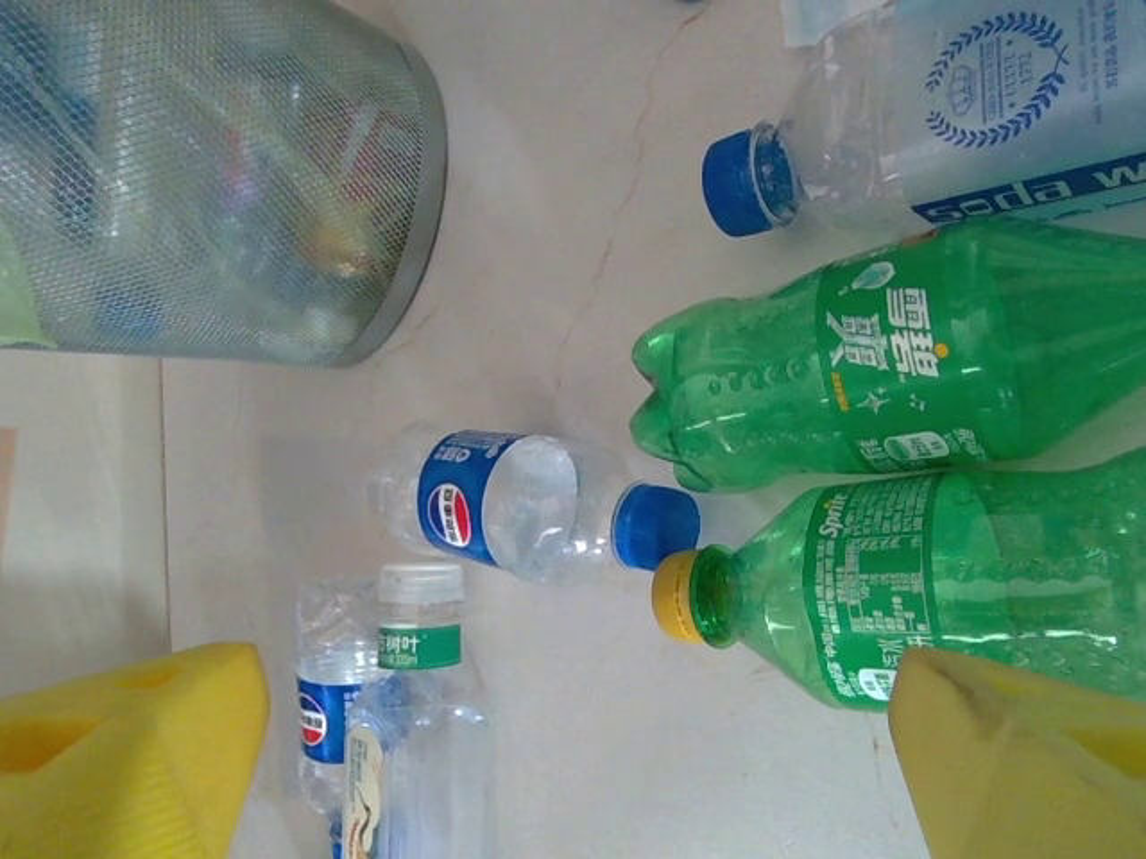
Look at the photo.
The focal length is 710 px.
[request] The green bottle at (969,344) lands on which side, left or right, if the image is flipped side-to-side?
[reply] left
[request] If the green bottle at (969,344) stays put and the blue cap at (658,518) is nudged so they touch, which way is the blue cap at (658,518) nudged, left or right, as the camera sees it?
[reply] right
[request] Mirror the photo across its vertical centre line. From the green label at (869,591), which way is the blue cap at (658,518) now, right or left?
[reply] right
[request] Suppose a gust pushed the green label at (869,591) leftward in the camera's view. Would that bring it nearer to the blue label at (459,466) side to side?
[reply] yes
